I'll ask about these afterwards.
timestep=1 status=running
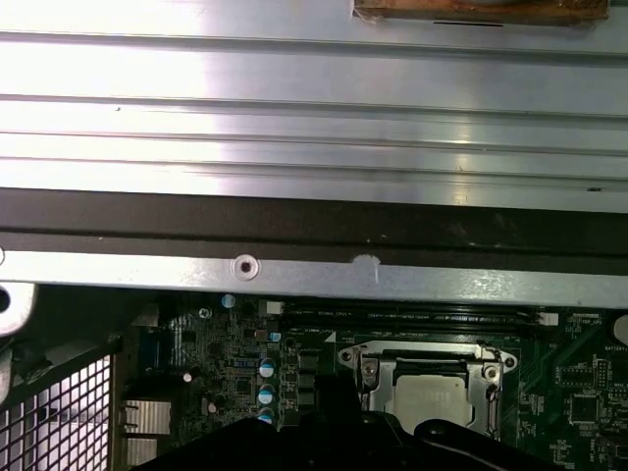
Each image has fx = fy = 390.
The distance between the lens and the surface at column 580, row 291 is 7.4 cm.
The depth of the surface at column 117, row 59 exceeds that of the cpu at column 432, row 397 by 3.3 cm.
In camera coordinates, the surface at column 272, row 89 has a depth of 25.0 cm.
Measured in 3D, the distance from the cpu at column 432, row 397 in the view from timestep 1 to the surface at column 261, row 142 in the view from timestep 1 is 18.5 cm.
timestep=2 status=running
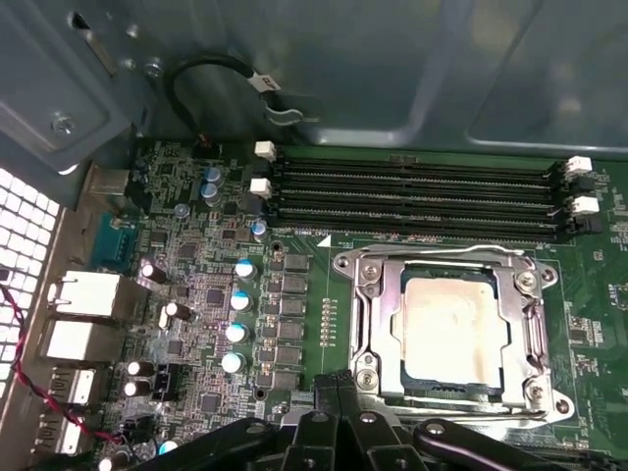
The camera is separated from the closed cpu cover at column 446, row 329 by 16.5 cm.
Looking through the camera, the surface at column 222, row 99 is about 17.7 cm away.
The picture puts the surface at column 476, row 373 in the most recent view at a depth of 15.9 cm.
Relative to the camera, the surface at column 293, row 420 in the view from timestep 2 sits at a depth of 11.5 cm.
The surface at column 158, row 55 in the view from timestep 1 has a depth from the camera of 24.8 cm.
